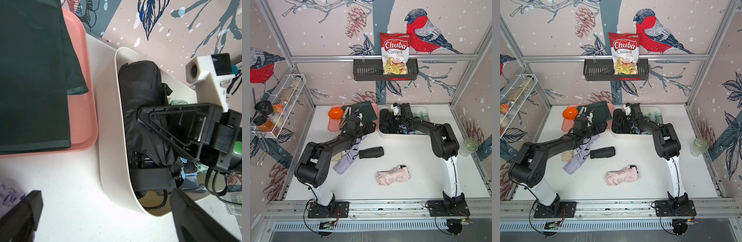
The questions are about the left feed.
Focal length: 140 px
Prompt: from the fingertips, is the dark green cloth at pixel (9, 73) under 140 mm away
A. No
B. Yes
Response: A

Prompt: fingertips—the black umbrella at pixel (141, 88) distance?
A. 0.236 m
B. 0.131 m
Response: B

